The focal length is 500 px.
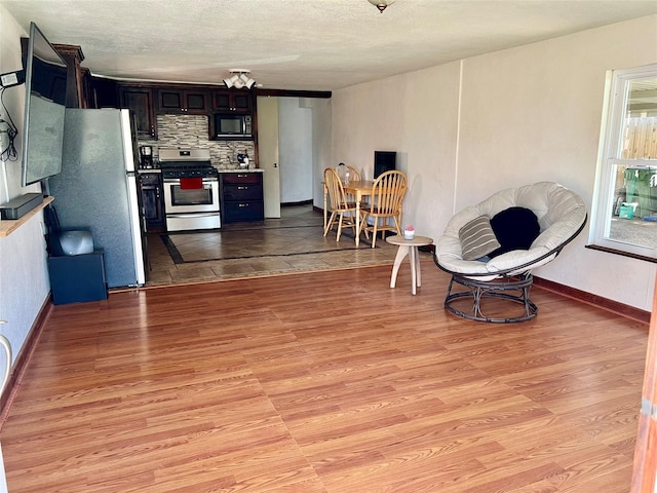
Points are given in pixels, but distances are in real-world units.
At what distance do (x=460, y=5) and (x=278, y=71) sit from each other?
3.33 m

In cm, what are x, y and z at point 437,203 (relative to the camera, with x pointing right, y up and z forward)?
(129, 50, 590)

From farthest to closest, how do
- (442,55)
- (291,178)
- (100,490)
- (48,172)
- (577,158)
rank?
(291,178) > (442,55) > (577,158) > (48,172) > (100,490)

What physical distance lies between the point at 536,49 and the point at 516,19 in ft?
3.18

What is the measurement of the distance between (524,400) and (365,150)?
540 centimetres

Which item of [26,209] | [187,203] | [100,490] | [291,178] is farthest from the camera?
[291,178]

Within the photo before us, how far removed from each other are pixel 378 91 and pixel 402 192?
166 centimetres

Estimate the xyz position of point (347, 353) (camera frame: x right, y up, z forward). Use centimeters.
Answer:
(12, -68, 319)

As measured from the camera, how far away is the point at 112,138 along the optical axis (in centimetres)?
429

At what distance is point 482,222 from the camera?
4.20 meters

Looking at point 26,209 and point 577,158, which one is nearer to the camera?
point 26,209

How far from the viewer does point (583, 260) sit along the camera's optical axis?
4.16m

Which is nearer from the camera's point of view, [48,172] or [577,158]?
[48,172]

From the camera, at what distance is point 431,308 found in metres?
4.05

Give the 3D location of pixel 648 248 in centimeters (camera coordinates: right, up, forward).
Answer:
(237, -1, 371)

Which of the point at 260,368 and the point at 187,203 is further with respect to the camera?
the point at 187,203

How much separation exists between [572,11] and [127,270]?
408 centimetres

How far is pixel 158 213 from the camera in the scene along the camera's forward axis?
732 centimetres

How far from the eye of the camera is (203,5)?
3.16m

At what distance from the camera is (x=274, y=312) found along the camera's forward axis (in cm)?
395

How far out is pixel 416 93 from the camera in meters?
6.14

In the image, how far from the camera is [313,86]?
7797 mm

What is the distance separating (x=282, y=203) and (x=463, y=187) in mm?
5251
